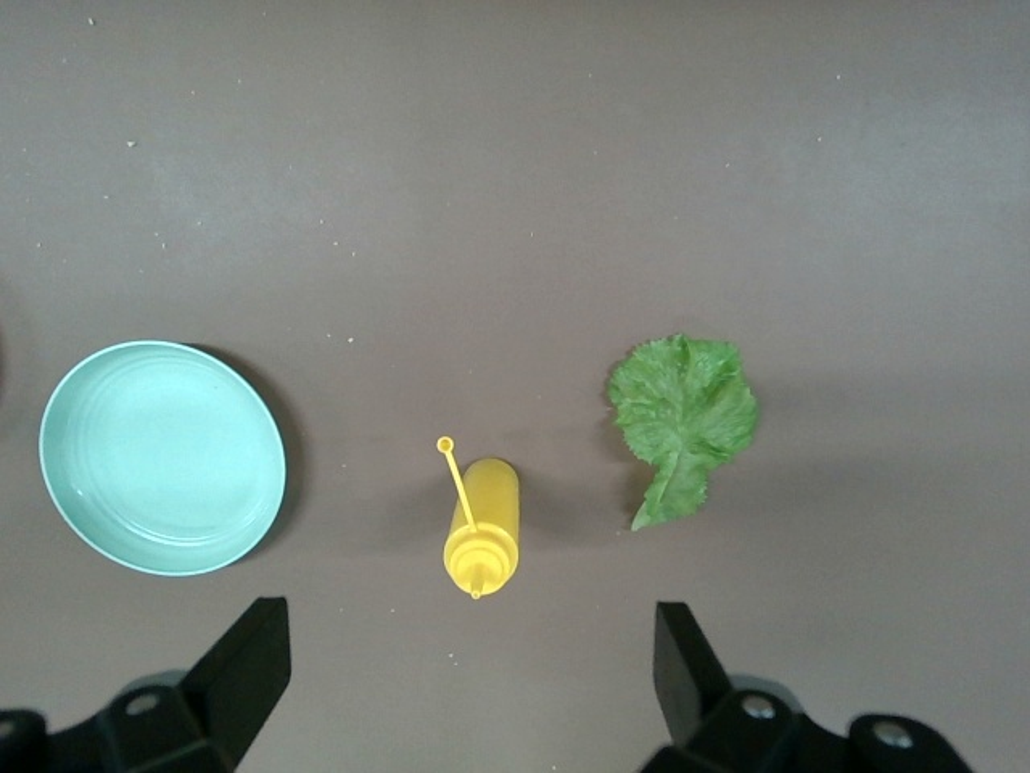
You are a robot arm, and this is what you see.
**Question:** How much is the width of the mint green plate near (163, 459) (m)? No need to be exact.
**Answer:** My estimate is 0.20 m.

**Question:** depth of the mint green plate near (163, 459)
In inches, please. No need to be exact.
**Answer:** It's roughly 20 in from the lens.

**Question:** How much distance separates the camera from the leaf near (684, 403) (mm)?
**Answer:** 504 mm or so.

